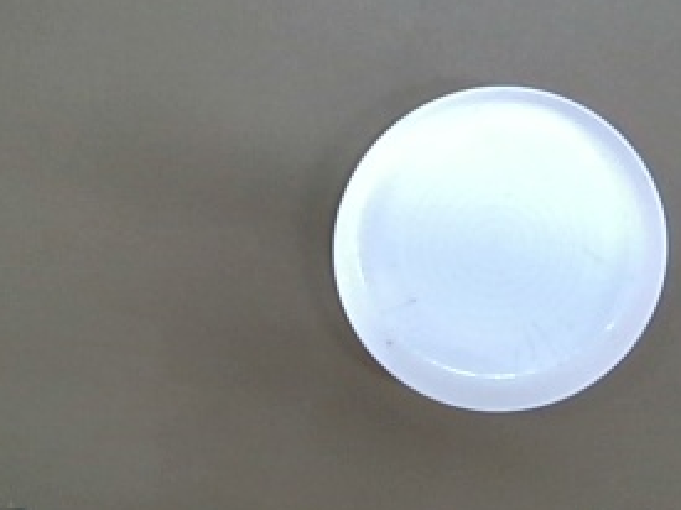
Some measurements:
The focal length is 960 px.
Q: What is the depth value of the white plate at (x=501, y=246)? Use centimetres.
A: 54.7 cm
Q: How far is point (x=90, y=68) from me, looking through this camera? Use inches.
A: 21.5 in
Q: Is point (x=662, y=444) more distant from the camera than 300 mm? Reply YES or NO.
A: YES
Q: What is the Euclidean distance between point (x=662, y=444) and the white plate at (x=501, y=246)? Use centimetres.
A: 15.5 cm
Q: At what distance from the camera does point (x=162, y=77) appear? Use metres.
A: 0.544 m
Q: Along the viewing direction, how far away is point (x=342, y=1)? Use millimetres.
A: 527 mm
